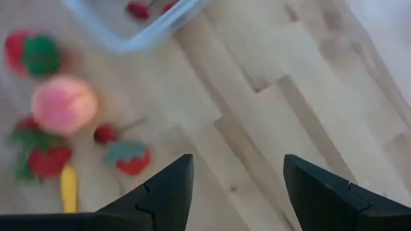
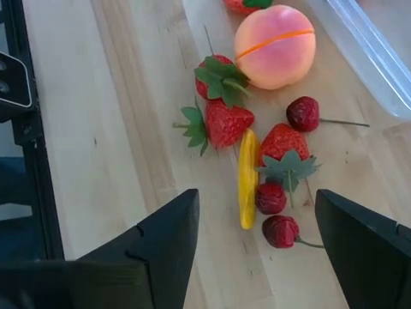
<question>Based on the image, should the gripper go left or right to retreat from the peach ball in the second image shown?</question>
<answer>left</answer>
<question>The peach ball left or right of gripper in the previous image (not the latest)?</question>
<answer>left</answer>
